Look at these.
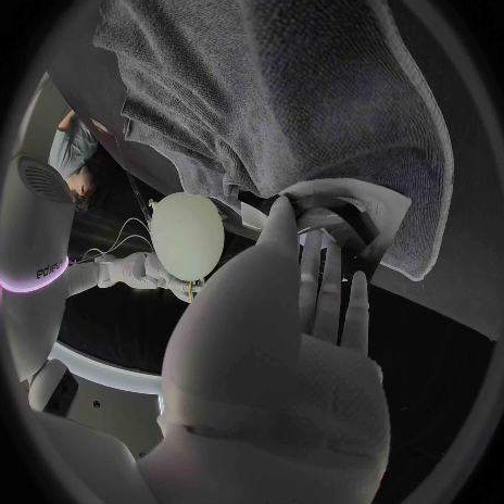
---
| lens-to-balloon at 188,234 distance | 10.8 inches |
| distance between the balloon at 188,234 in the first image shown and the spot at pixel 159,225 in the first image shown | 2.5 inches |
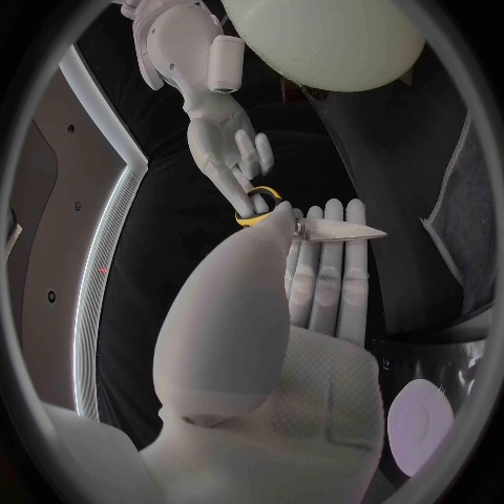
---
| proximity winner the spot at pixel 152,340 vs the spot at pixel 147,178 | The spot at pixel 152,340 |
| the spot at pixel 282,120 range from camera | 30.1 inches |
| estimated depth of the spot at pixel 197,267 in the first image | 11.7 inches |
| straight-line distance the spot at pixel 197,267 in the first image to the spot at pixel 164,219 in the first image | 4.1 inches |
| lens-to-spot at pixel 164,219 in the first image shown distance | 10.3 inches |
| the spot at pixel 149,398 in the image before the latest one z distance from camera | 35.3 inches |
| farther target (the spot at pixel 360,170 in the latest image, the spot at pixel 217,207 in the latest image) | The spot at pixel 217,207 in the latest image |
